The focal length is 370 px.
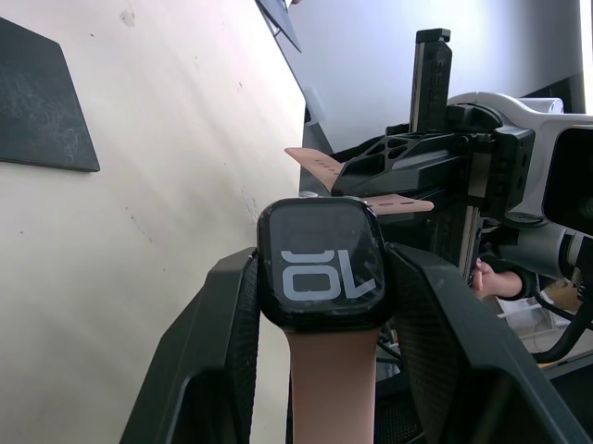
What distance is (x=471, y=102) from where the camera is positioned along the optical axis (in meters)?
0.171

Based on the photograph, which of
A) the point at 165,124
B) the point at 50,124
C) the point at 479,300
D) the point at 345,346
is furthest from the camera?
the point at 165,124

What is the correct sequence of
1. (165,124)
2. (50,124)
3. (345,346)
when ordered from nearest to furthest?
(345,346) < (50,124) < (165,124)

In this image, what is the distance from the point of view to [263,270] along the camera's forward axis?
0.294 ft

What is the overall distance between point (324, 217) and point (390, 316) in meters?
0.031

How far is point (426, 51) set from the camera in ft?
0.490

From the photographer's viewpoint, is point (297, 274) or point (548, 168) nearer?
point (297, 274)

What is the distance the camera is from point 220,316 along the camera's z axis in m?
0.066

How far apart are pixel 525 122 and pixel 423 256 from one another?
0.115 metres

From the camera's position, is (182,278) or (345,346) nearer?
(345,346)

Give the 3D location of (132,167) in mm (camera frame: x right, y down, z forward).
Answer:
(-71, -22, 155)

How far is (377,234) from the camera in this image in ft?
0.322

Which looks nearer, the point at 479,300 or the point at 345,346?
the point at 479,300

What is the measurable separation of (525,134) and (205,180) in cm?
15.7

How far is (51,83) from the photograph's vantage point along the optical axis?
0.129m

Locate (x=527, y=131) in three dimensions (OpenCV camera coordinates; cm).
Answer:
(9.8, -3.7, 15.1)

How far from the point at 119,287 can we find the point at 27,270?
0.031 meters

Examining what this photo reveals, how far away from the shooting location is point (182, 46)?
0.244m

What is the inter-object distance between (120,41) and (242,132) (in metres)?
0.108

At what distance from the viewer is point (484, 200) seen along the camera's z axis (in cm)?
15.0

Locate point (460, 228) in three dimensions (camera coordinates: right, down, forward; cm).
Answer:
(7.5, 0.4, 16.3)

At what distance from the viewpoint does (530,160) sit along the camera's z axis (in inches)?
6.10
